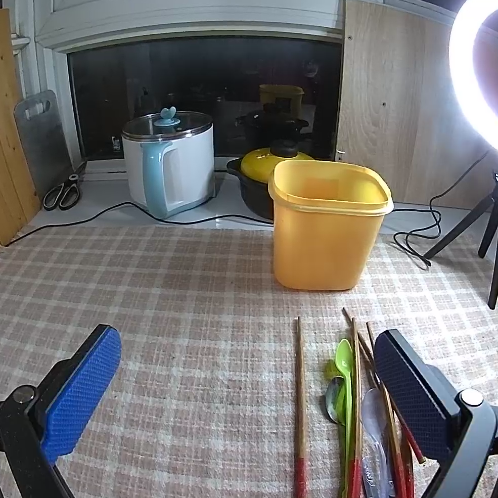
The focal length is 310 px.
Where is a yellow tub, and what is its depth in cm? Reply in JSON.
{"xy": [327, 226], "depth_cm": 33.6}
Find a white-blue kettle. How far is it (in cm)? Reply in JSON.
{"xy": [170, 166], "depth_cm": 49.1}
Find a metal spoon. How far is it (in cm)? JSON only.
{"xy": [333, 396], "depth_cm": 27.8}
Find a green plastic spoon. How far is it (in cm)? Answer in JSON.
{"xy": [345, 368], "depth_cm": 29.7}
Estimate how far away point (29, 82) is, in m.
0.501
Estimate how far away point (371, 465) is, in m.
0.218
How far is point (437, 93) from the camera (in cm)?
49.4
